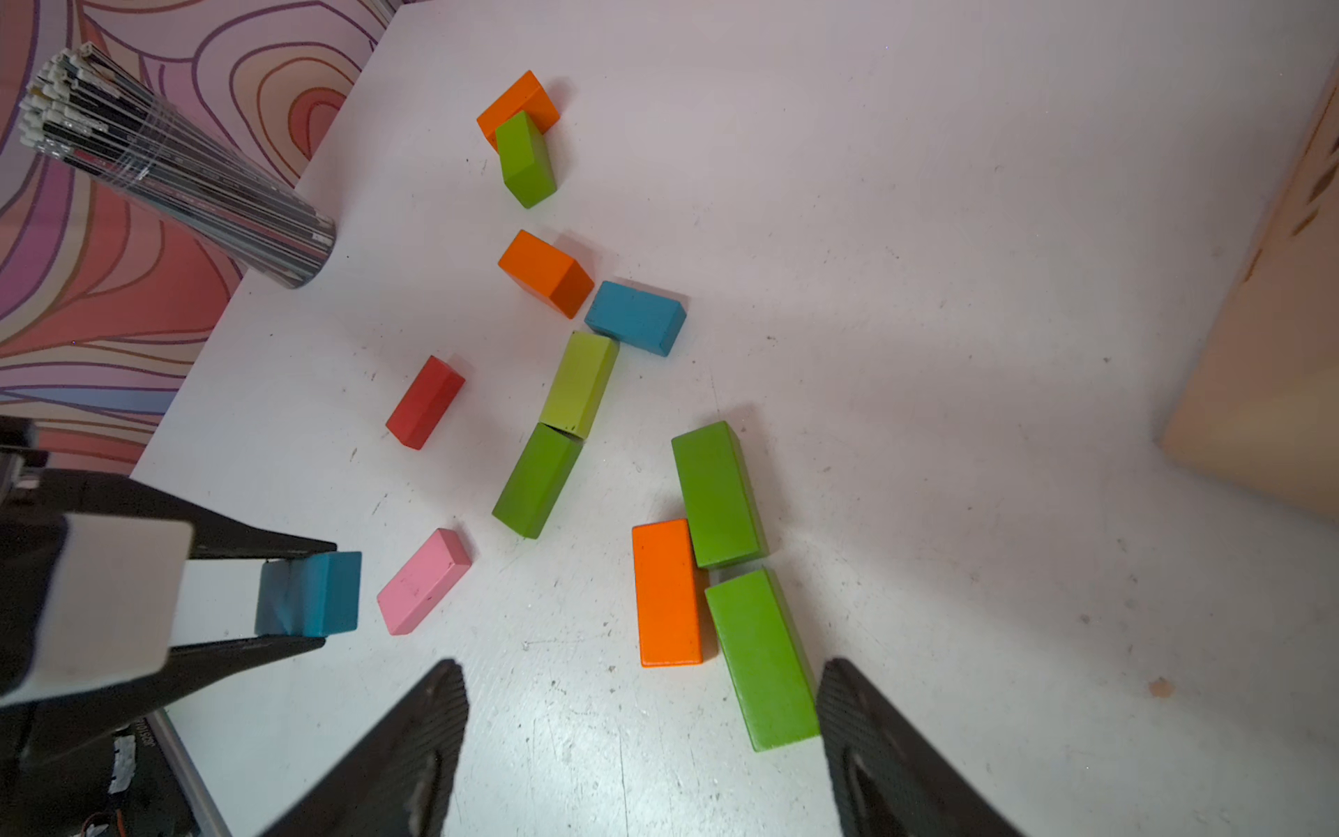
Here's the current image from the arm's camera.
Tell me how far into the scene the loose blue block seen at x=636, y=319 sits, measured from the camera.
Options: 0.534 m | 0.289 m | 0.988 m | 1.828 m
0.289 m
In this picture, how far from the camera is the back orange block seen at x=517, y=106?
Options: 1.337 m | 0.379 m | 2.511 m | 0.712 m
0.379 m
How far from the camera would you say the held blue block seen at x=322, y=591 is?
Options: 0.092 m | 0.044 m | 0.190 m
0.190 m
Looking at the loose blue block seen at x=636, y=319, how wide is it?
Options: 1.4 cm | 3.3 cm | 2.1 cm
3.3 cm
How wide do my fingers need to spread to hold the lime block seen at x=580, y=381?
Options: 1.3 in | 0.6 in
1.3 in
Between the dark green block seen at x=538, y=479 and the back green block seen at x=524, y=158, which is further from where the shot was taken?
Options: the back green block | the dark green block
the back green block
